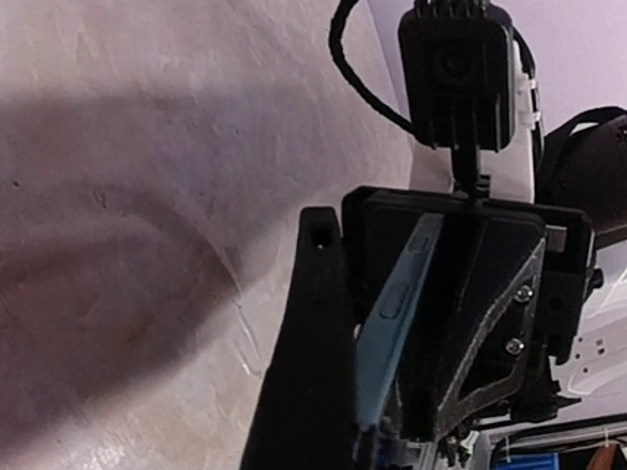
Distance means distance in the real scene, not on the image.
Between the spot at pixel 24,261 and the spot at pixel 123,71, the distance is 9.2 centimeters.
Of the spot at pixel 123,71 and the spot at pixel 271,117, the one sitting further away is the spot at pixel 271,117.
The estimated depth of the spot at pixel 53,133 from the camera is 15.4 centimeters.
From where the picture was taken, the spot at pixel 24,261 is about 13.6 centimeters away.
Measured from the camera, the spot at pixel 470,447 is 62.9 centimeters away.
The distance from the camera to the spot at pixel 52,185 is 15.1 centimeters.
